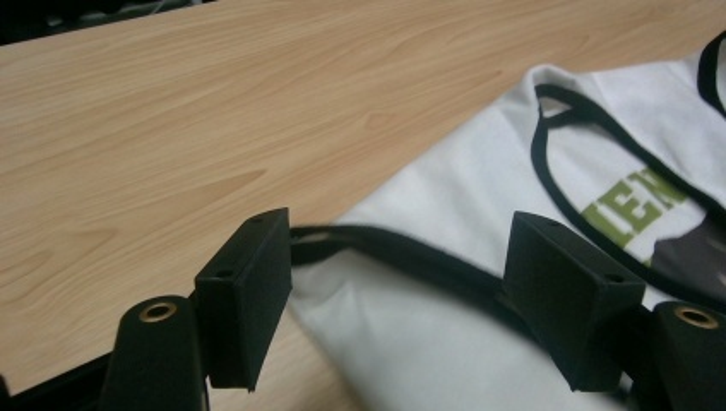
Q: Measure how far point <682, 250> and point <625, 98> are from each other.
a. 38 millimetres
b. 66 millimetres
c. 114 millimetres
A: c.
Q: Length of the straight line joining point <389, 98> and point <598, 95>?
a. 190 millimetres
b. 90 millimetres
c. 130 millimetres
d. 275 millimetres
A: c.
Q: Say which is more distant from the camera: point <77, 156> or point <625, 98>.
a. point <625, 98>
b. point <77, 156>
A: a.
Q: Tell me how far it is between point <637, 89> and point <77, 156>.
a. 103 millimetres
b. 57 millimetres
c. 337 millimetres
d. 186 millimetres
A: c.
Q: Check if point <598, 95> is closer to camera than point <211, 38>.
a. No
b. Yes
A: b.
Q: Range to point <682, 250>?
a. 377 millimetres
b. 168 millimetres
c. 565 millimetres
d. 252 millimetres
A: b.
Q: What distance separates point <389, 98> from the camera?
a. 350 millimetres
b. 233 millimetres
c. 526 millimetres
d. 155 millimetres
A: b.
